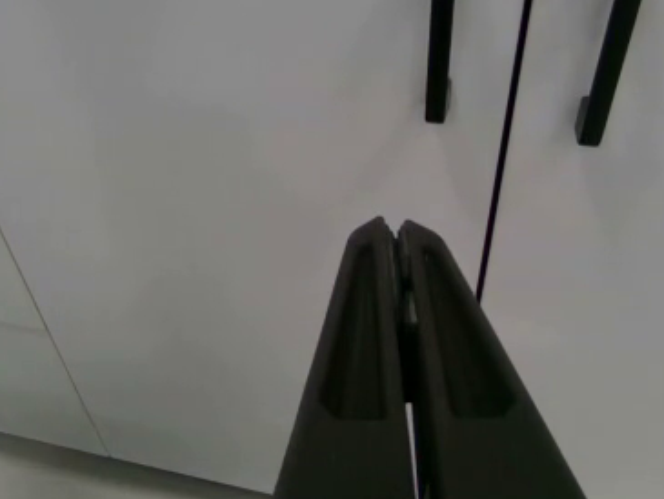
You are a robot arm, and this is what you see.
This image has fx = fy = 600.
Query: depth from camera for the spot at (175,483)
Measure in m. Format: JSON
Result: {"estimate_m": 0.739}
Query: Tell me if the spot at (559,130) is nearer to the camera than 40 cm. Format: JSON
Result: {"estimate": true}
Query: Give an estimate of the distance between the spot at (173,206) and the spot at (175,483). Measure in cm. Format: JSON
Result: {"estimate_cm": 45.0}
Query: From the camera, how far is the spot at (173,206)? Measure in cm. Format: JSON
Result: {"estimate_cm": 43.4}
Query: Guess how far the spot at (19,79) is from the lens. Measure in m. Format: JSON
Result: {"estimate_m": 0.400}
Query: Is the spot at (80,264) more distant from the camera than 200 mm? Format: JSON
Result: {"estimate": true}
